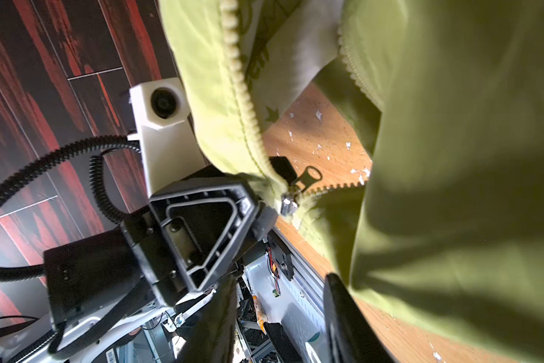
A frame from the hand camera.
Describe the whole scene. A black robotic gripper is beside yellow-green fabric with a zipper, lying on a wooden surface dotted with small pale specks. Another robotic part with a white camera-like housing and black ribbed cables is on the left. Dark reddish wood-look flooring and a pale container holding assorted items are visible in the background.
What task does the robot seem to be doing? Working a zipper on fabric
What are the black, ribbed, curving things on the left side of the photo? They are flexible cables or cable sleeves.
